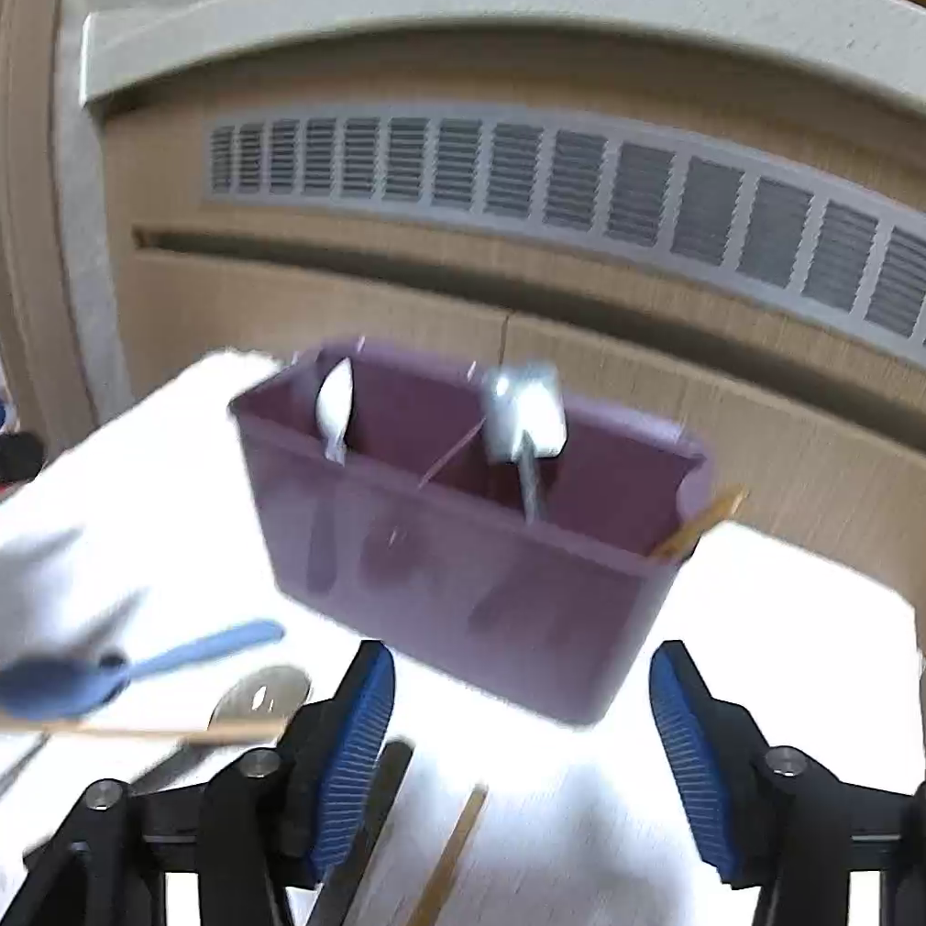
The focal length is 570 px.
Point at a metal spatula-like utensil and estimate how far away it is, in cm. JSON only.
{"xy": [524, 419], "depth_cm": 23.1}
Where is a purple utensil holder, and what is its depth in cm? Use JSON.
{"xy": [472, 534], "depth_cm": 18.1}
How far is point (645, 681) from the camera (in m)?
0.253
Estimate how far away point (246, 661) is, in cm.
23.4
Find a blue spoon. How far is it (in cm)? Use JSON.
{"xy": [115, 676], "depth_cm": 20.5}
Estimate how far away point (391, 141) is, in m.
0.300
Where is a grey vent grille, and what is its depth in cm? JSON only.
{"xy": [619, 194], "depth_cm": 27.1}
